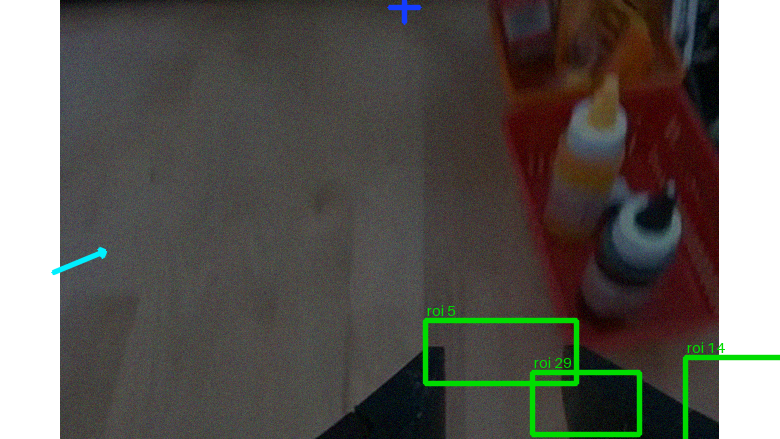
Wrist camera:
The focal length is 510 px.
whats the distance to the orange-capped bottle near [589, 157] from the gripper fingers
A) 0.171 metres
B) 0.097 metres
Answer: A
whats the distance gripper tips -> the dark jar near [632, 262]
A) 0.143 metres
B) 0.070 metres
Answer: A
